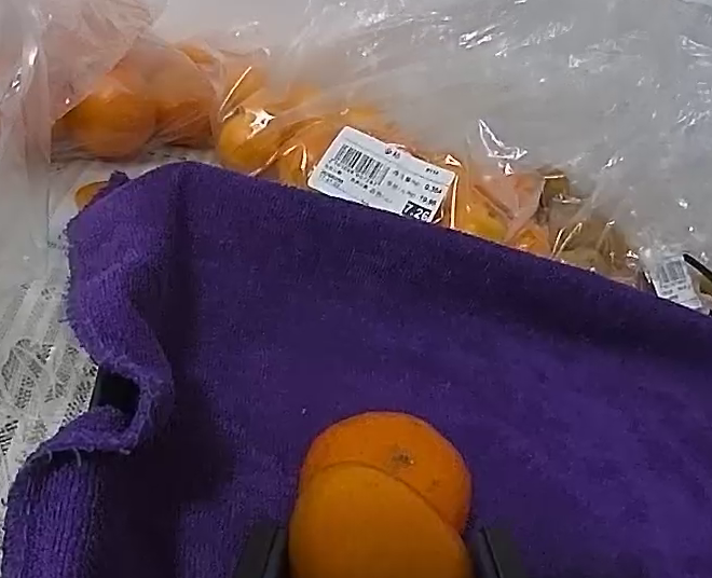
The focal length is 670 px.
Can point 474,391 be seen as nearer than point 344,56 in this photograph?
Yes

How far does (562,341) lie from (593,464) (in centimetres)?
6.3

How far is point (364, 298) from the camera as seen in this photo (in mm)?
235

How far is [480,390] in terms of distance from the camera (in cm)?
23.0

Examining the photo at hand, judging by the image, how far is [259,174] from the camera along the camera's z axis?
0.297 m

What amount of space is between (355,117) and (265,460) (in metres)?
0.191

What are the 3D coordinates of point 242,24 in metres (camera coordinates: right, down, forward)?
(-0.062, -0.146, 0.339)

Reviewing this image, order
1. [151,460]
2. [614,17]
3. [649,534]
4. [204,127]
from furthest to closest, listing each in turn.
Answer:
[614,17] > [204,127] > [649,534] > [151,460]

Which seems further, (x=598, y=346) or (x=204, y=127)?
(x=204, y=127)

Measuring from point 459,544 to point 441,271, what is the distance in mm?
149

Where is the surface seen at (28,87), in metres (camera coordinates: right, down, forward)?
(-0.081, -0.052, 0.147)

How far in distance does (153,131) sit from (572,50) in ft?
0.754

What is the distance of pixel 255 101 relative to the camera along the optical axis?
30.5cm

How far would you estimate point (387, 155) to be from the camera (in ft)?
0.985

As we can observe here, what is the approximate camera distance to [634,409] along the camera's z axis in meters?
0.257

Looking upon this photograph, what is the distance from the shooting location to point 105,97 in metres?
0.264

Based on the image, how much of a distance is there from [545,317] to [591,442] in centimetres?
5.7

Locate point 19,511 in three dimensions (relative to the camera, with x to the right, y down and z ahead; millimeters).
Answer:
(-60, 38, 102)

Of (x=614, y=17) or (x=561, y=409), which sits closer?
(x=561, y=409)

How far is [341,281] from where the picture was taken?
0.759 ft

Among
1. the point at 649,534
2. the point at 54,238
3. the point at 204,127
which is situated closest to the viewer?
the point at 649,534

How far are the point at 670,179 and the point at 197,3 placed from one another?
28.4 cm

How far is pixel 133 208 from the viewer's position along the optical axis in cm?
19.1
